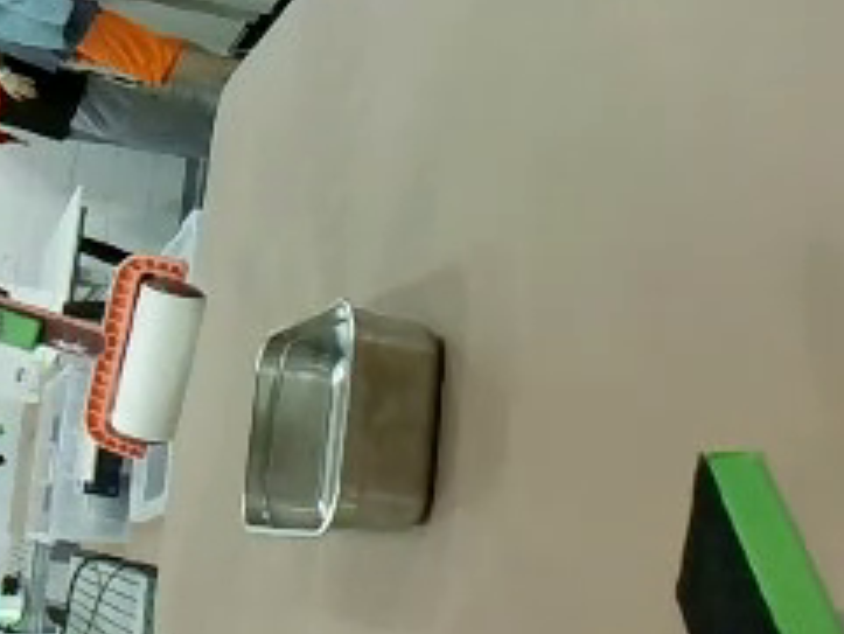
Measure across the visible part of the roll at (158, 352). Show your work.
Actual size ≈ 10.5 cm
Endpoints: (138, 439), (173, 289)
Apparent size = √((173 − 138)² + (439 − 289)²) = 154 px
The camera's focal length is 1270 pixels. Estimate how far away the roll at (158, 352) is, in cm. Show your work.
Depth = focal length × actual size / apparent size = 1270 × 10.5 / 154 = 86.6 cm
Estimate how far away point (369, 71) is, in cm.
89.0
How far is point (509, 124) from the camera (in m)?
0.654
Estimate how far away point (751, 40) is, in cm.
46.2
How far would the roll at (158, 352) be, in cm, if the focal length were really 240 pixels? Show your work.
Depth = focal length × actual size / apparent size = 240 × 10.5 / 154 = 16.4 cm
